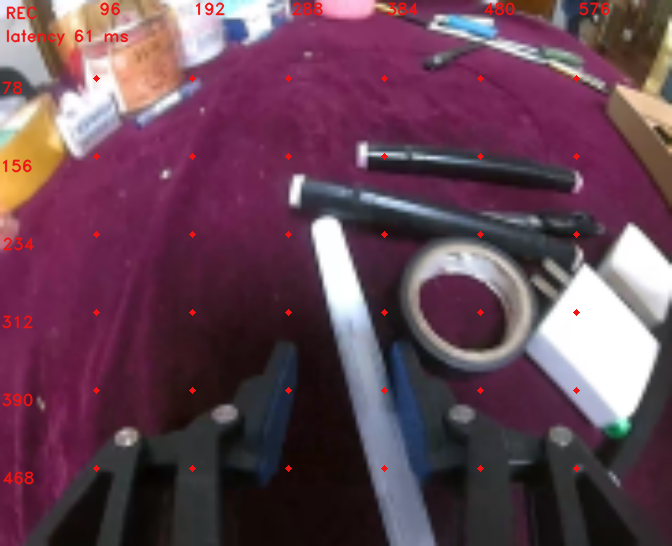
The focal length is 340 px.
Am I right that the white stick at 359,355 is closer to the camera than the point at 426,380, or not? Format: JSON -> {"answer": false}
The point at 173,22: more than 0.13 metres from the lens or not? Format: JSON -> {"answer": true}
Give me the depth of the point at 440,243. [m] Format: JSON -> {"answer_m": 0.139}
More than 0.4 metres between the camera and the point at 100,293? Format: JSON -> {"answer": false}
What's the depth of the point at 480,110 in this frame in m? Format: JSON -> {"answer_m": 0.225}
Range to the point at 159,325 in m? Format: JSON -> {"answer_m": 0.134}
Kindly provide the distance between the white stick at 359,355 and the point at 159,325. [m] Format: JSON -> {"answer_m": 0.088}
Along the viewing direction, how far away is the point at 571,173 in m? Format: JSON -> {"answer_m": 0.170}
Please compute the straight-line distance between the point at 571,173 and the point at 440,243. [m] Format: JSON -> {"answer_m": 0.120}
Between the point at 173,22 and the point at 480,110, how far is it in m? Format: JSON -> {"answer_m": 0.284}
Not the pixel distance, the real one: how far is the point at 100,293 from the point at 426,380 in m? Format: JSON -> {"answer_m": 0.156}
